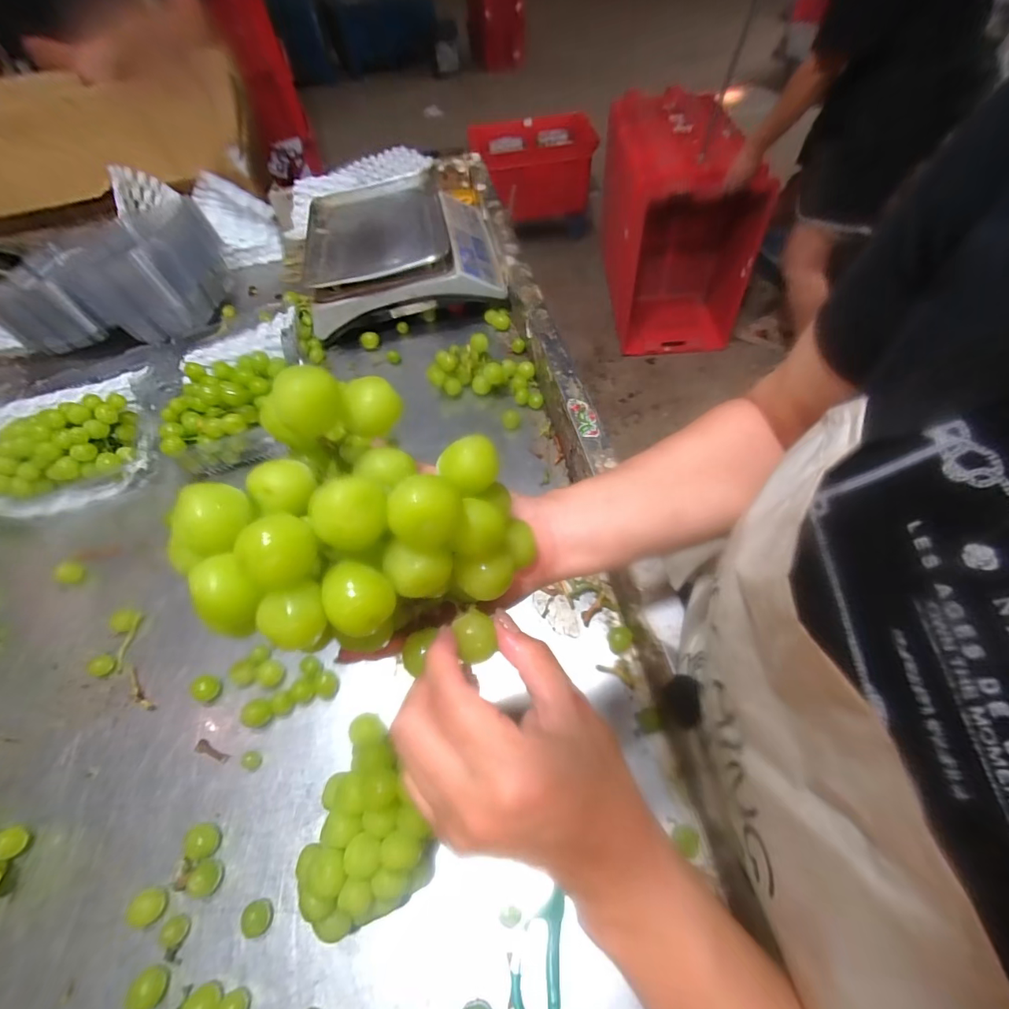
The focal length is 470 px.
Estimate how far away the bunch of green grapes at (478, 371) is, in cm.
70.5
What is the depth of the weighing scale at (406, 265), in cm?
83.4
